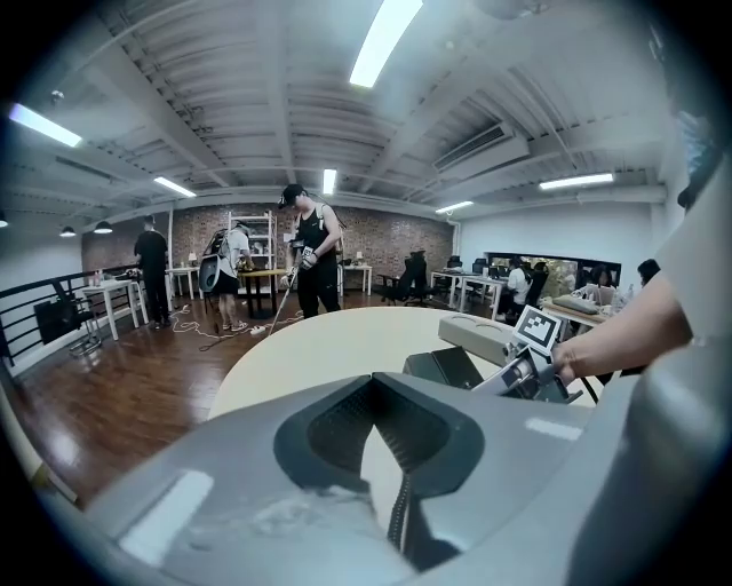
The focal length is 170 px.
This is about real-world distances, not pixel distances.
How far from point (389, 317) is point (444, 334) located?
0.259 metres

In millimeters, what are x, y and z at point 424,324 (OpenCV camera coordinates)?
(226, 152, 669)

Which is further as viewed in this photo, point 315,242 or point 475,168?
point 475,168

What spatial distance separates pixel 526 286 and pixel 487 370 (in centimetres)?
259.3

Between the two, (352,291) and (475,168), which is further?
(352,291)

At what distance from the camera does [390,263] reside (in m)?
5.099

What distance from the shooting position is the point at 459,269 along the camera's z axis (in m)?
3.827

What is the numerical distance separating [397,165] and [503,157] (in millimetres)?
2026

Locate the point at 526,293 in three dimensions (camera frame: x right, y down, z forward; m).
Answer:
(2.310, 0.098, 2.007)

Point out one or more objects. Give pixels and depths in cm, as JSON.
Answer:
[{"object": "person", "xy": [307, 246], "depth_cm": 144.2}]

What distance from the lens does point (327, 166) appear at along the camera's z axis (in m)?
3.268

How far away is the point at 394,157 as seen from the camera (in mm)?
2428

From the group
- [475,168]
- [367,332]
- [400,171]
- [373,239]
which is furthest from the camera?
[373,239]

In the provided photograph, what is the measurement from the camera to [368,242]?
4807 millimetres

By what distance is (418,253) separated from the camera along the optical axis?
278.5 centimetres

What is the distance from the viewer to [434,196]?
13.674ft

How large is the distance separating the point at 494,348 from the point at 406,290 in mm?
2348

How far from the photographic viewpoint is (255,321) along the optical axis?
7.676 feet
